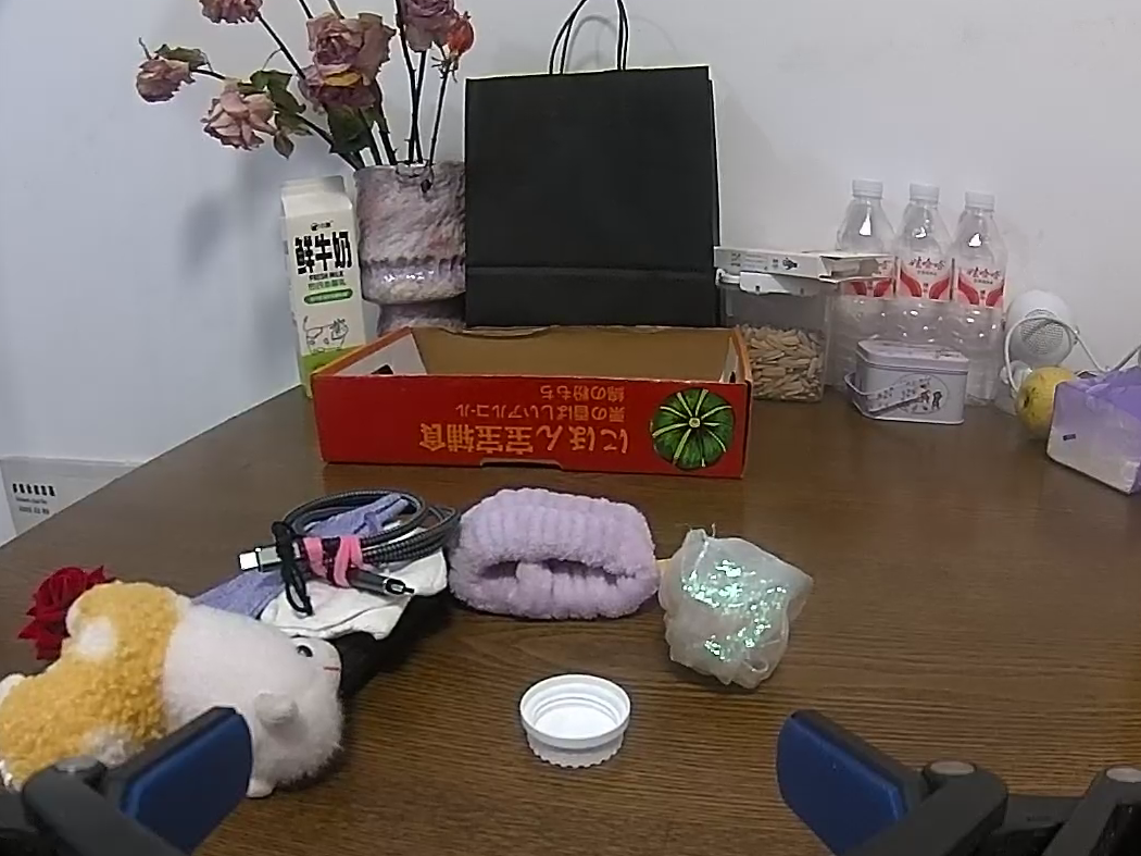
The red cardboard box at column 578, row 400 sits twenty-two inches from the camera.
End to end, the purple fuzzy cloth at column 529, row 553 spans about four inches.
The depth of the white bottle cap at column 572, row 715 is twelve inches.
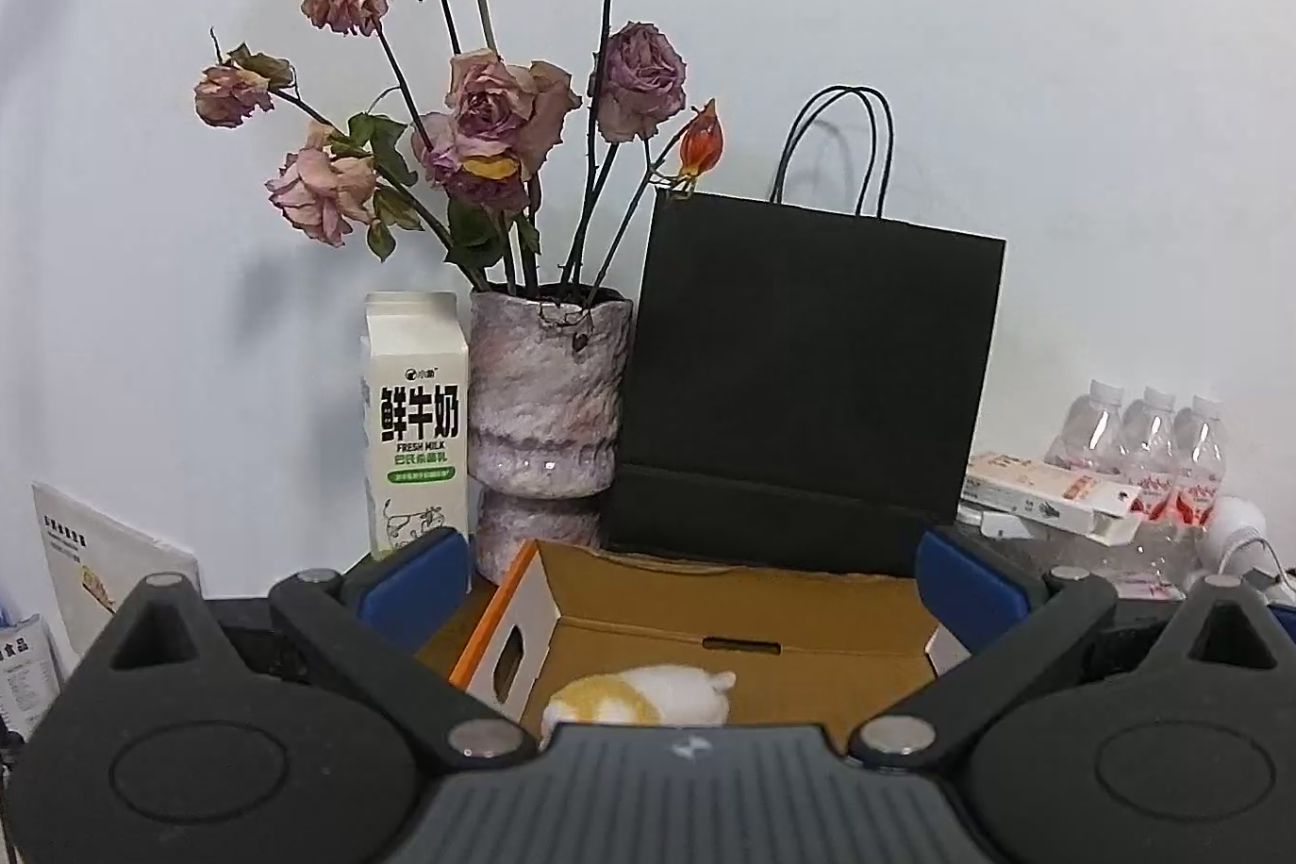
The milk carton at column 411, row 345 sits eighteen inches from the camera.
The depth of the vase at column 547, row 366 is nineteen inches.
